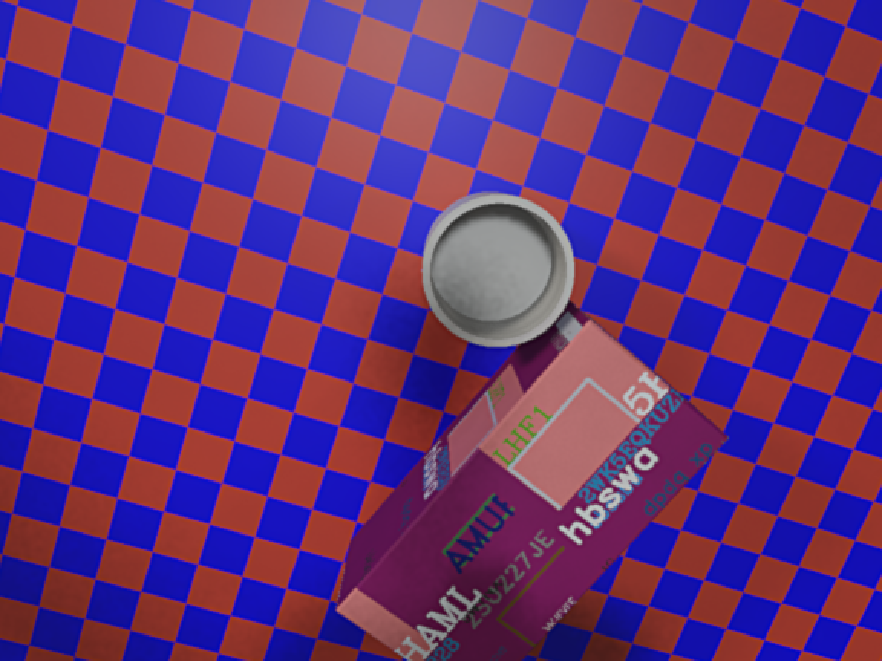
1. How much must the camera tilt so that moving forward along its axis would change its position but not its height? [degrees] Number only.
78
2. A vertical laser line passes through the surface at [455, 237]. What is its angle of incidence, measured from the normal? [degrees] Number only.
0
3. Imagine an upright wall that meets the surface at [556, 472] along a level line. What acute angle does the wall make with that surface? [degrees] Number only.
90
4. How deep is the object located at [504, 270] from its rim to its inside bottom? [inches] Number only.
1.1
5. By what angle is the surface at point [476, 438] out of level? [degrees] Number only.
89
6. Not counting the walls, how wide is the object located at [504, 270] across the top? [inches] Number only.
1.5
